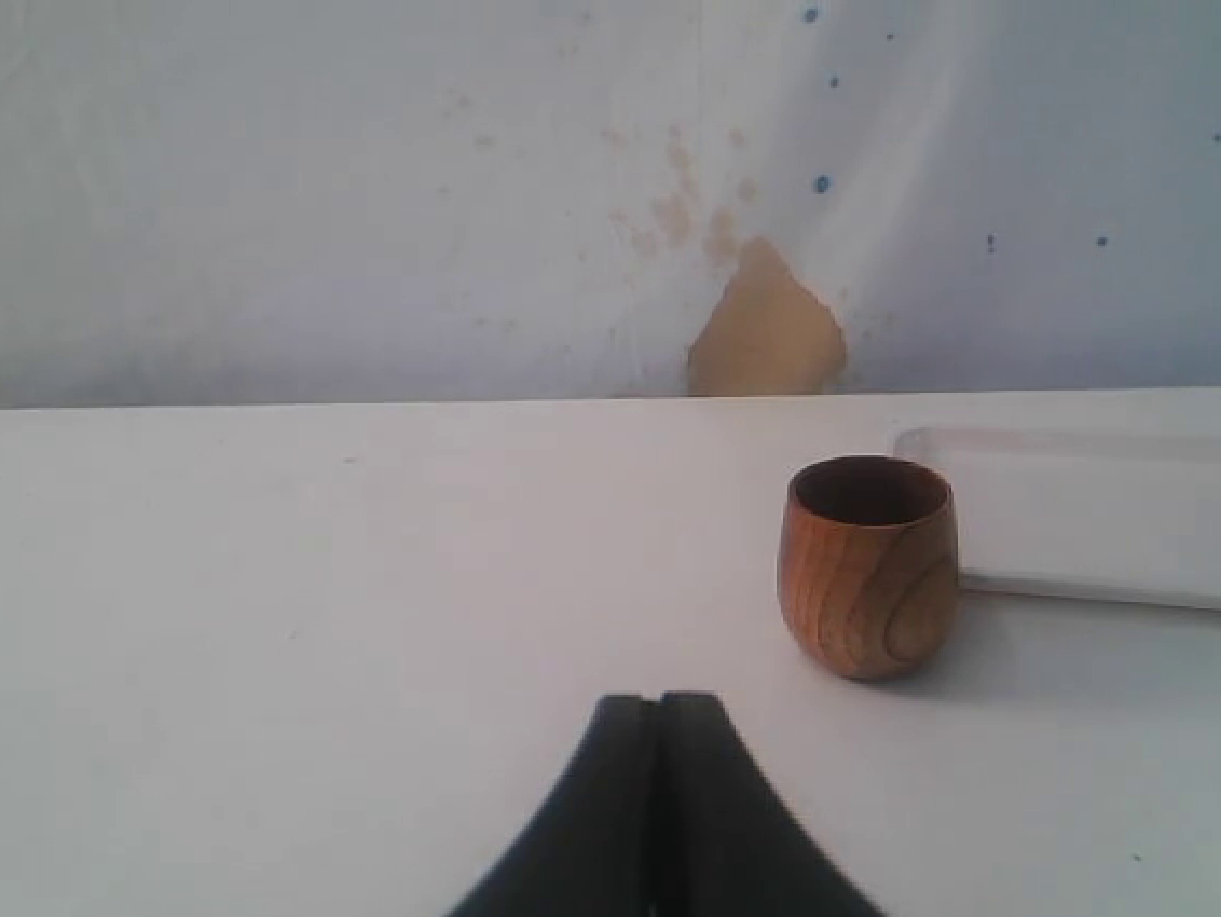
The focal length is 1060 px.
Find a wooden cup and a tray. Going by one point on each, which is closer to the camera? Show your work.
Wooden cup: at (870, 566), depth ≈ 39.7 cm
Tray: at (1129, 521), depth ≈ 53.2 cm
Comparison: 39.7 < 53.2
Closer: wooden cup
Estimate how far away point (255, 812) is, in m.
0.394
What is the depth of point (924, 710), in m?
0.419
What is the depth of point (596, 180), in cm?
64.7
